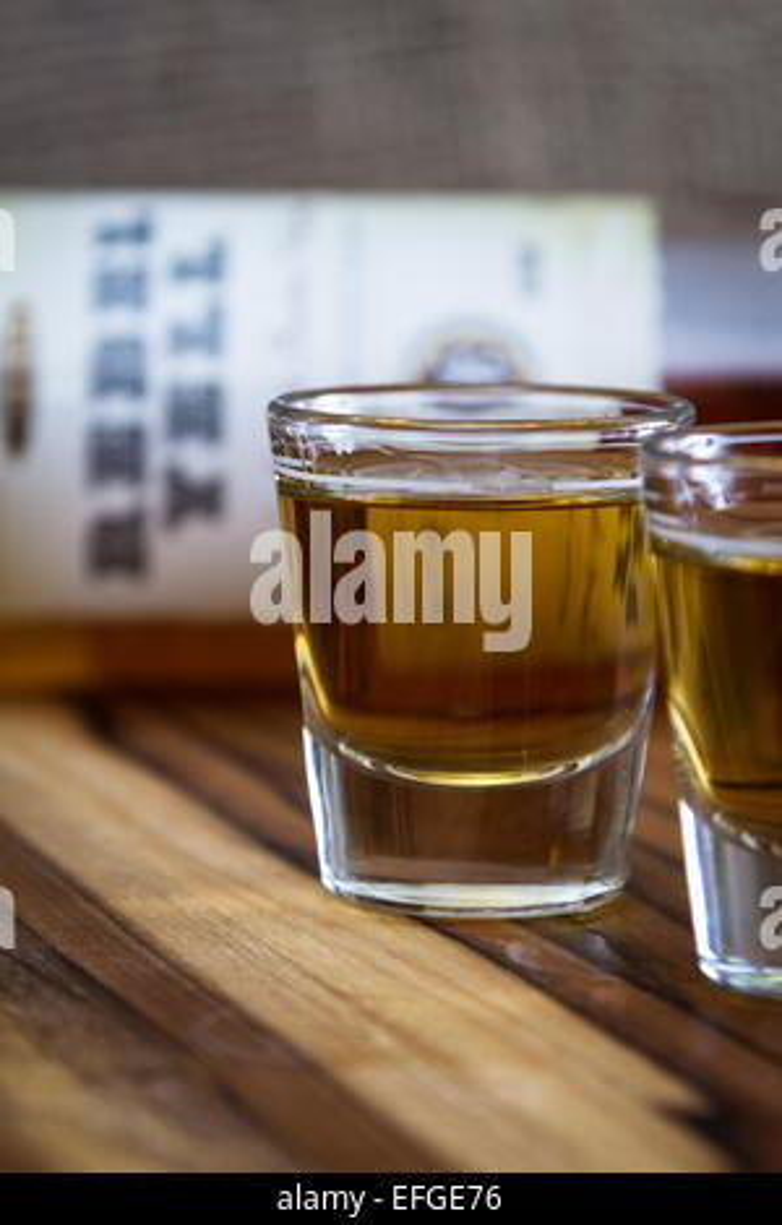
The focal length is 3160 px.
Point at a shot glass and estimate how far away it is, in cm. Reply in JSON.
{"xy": [467, 639], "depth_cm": 35.7}
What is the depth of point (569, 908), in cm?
36.3
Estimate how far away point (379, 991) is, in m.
0.338
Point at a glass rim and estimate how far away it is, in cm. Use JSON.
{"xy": [509, 423], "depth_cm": 35.1}
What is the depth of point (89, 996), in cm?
33.7
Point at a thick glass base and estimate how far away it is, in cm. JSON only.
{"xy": [473, 837], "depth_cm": 35.8}
